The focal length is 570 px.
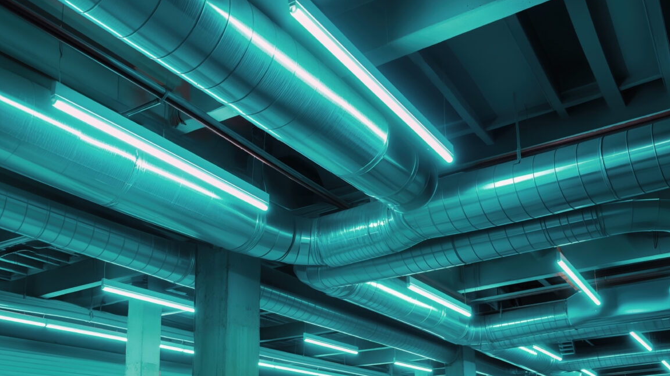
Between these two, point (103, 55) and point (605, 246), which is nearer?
point (103, 55)

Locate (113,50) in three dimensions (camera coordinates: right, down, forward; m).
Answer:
(-2.32, -1.44, 6.03)

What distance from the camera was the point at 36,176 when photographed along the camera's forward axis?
5.44m

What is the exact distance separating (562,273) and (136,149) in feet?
26.3

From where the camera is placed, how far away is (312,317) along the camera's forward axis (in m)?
10.9

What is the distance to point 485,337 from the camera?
13.2m

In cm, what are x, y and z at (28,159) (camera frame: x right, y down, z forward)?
(-275, -26, 519)

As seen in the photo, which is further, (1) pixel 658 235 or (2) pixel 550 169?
(1) pixel 658 235

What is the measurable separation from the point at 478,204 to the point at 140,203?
375cm

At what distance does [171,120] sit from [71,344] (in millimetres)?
8227

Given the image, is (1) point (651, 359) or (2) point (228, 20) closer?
(2) point (228, 20)

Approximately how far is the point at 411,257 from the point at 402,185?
2.59 meters

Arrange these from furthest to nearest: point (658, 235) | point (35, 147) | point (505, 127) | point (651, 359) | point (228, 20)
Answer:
point (651, 359), point (658, 235), point (505, 127), point (35, 147), point (228, 20)

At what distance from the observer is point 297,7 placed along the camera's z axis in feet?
11.7

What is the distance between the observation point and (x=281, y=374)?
60.1 feet

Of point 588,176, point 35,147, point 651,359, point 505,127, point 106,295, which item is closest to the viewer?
point 35,147

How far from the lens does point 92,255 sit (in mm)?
7701

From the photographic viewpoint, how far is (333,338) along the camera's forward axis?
57.6 feet

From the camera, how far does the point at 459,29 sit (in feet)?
16.2

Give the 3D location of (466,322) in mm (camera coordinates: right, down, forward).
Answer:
(2969, 3027, 12892)

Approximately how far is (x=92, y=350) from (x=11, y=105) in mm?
10162

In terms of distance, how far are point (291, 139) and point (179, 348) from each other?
10.2 meters

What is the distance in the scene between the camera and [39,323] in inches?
450
